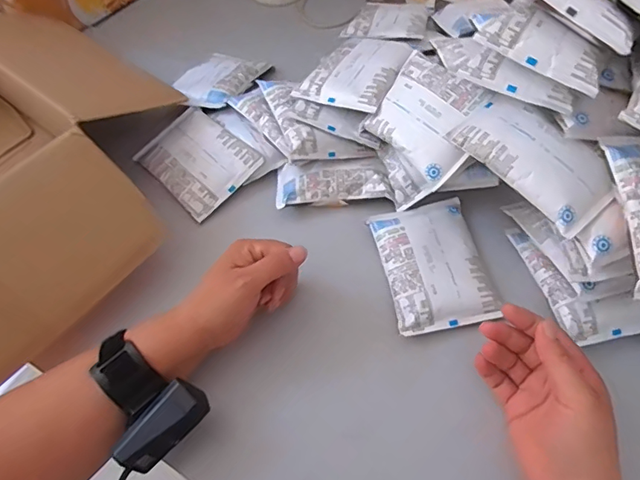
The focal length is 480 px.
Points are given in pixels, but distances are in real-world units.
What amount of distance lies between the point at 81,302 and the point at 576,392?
403 millimetres

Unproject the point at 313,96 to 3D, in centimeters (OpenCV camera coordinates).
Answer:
(-0.6, -15.1, 50.1)

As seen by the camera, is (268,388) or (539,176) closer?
(539,176)

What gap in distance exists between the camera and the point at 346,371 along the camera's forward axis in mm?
412

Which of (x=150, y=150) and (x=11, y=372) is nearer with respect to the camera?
(x=11, y=372)

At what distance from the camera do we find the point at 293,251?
1.317 ft

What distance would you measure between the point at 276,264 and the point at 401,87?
0.719 ft

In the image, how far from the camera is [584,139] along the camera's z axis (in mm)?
369

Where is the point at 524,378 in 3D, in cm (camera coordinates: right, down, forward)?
(16.4, 11.0, 37.2)

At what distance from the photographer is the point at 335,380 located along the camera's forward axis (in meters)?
0.409

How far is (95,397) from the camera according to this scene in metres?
0.377

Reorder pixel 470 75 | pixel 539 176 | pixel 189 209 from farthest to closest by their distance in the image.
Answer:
pixel 189 209 > pixel 470 75 > pixel 539 176

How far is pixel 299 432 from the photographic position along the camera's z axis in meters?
0.394

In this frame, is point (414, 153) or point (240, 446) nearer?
point (240, 446)

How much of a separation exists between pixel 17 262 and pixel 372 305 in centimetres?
30.6

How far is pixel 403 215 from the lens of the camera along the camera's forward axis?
1.567 ft

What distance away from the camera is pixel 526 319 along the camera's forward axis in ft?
1.188

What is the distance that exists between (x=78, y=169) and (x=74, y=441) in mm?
223

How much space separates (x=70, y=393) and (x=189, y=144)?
0.939 ft

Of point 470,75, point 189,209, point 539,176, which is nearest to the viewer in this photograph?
point 539,176

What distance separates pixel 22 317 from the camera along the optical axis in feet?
1.376

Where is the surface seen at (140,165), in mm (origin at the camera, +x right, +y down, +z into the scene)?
(-208, -88, 569)

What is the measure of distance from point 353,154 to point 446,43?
5.66 inches
